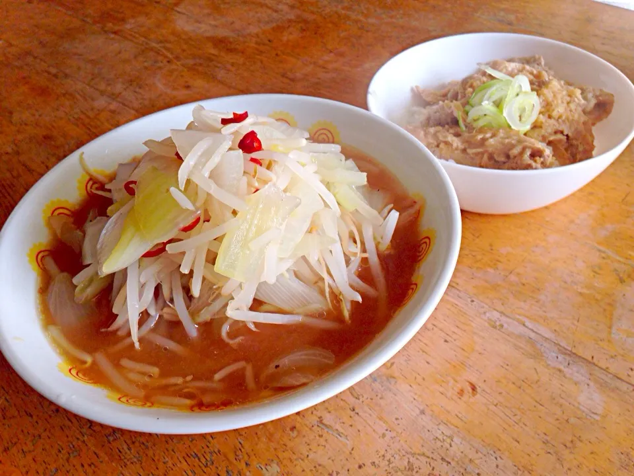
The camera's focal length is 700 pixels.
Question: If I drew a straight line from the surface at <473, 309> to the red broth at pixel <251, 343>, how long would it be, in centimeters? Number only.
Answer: 12.0

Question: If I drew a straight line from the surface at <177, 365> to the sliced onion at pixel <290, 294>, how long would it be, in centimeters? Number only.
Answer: 6.5

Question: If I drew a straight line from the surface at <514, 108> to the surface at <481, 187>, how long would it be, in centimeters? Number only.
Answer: 7.8

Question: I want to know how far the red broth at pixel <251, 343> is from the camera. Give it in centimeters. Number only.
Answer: 34.4

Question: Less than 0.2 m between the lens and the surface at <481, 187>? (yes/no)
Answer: no

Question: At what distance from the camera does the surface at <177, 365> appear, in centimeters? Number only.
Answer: 33.8

